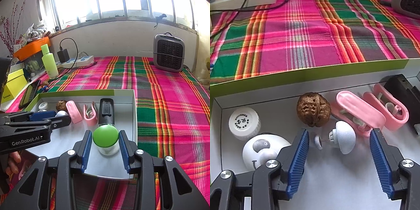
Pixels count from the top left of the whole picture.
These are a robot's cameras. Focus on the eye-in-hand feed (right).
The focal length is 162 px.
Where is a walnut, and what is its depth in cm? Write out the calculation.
Pixel: (313, 109)
Edges: (296, 109), (331, 109)
Size in pixels = 331 - 296 = 35 px
Actual size: about 2.8 cm
Distance = focal length * actual size / size in pixels = 162 * 2.8 / 35 = 13.0 cm
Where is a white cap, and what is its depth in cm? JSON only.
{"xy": [243, 121], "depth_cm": 10.8}
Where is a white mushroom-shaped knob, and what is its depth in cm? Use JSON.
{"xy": [345, 140], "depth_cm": 11.3}
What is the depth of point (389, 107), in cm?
14.8
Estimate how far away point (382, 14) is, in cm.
31.5
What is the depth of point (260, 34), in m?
0.20
